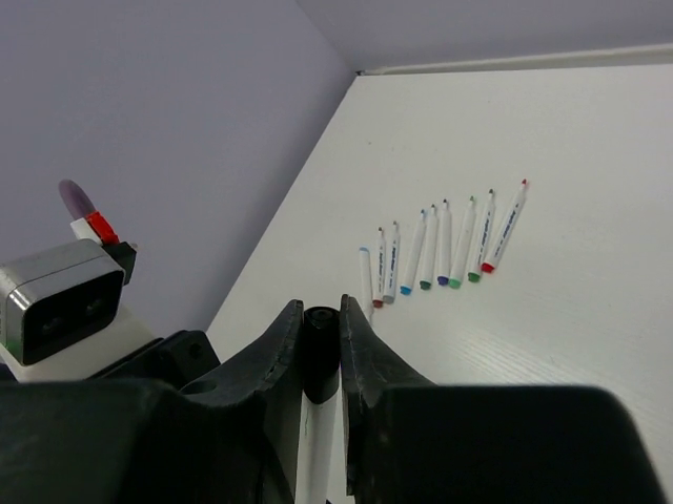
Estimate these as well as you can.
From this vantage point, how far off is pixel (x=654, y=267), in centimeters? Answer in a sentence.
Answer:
Pixel (x=654, y=267) has a depth from the camera of 34.1 cm.
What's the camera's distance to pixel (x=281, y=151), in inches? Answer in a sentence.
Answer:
The depth of pixel (x=281, y=151) is 29.0 in.
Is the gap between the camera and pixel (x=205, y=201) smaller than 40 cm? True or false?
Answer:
False.
